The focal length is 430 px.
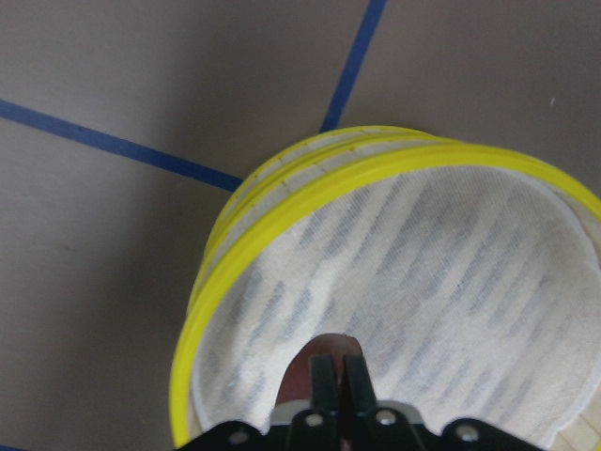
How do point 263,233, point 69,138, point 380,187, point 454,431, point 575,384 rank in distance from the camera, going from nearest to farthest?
point 454,431 < point 263,233 < point 380,187 < point 575,384 < point 69,138

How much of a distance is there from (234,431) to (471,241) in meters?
0.153

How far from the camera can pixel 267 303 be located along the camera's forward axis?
20.7cm

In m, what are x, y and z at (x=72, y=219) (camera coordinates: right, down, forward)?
(-0.146, -0.003, 0.273)

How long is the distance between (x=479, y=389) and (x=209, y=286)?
16.5 centimetres

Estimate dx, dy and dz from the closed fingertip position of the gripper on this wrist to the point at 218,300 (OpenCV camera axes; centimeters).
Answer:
(-4.5, -3.0, 0.5)

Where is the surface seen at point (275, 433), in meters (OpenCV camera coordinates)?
(-0.008, 0.055, 0.115)

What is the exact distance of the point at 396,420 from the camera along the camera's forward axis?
0.112m

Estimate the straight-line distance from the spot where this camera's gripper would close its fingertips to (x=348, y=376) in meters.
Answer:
0.021

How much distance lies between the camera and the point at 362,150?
0.626 ft

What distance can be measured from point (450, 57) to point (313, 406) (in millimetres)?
236

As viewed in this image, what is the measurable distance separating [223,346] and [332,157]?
4.04 inches

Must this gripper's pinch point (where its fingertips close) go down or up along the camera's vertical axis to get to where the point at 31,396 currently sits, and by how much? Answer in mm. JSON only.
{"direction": "down", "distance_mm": 61}

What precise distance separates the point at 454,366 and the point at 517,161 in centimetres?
11.8

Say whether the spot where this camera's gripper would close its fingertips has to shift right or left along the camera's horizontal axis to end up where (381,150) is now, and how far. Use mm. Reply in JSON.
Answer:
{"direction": "right", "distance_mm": 21}

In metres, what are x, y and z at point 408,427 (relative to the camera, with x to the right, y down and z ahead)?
(0.026, 0.051, 0.110)

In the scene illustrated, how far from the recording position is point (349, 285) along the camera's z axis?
0.699 feet

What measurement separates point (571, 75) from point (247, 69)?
21.3 cm

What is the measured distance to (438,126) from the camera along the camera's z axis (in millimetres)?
285

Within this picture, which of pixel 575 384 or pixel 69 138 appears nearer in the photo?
pixel 575 384

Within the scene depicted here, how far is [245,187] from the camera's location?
265 mm

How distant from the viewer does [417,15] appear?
0.871 feet

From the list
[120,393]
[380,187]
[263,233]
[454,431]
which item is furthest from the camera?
[120,393]

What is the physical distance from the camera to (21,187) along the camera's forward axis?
0.868 feet

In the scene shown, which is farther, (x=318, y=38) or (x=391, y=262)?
(x=318, y=38)

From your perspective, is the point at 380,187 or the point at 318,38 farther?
the point at 318,38

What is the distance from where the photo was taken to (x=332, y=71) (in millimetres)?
268
